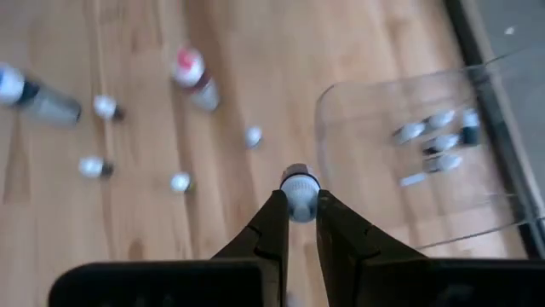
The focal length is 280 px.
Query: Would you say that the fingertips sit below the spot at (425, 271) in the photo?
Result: No.
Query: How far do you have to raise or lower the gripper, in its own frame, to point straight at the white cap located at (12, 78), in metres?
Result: Up: 0.032 metres.
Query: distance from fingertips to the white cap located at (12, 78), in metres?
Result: 0.317 metres.
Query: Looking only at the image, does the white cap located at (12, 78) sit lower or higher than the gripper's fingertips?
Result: Higher.
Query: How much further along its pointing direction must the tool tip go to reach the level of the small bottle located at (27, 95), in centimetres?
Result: 18.2 centimetres.
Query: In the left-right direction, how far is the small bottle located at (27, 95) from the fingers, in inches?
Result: Left: 10.2 inches.
